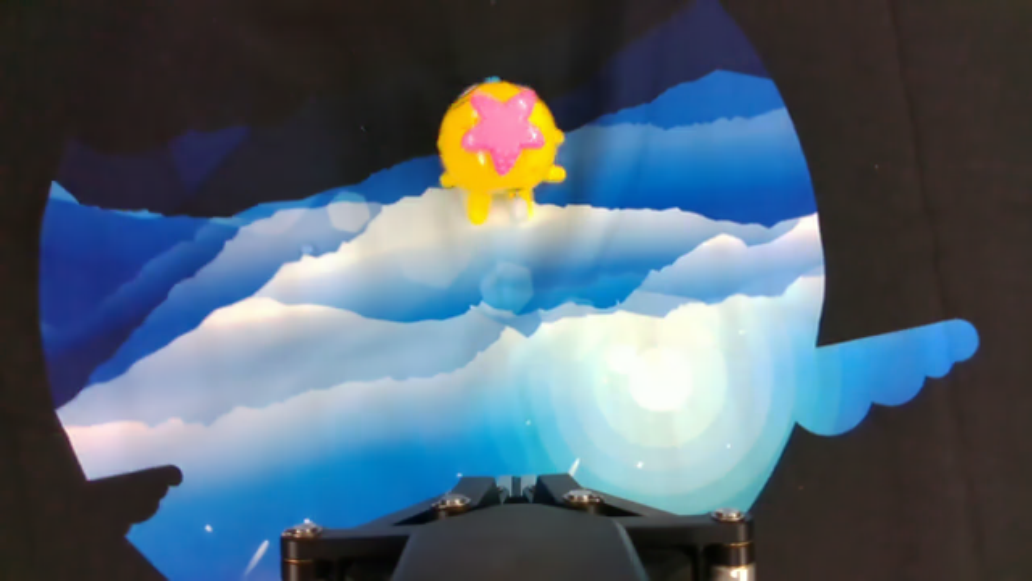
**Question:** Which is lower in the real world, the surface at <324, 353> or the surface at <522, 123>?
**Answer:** the surface at <324, 353>

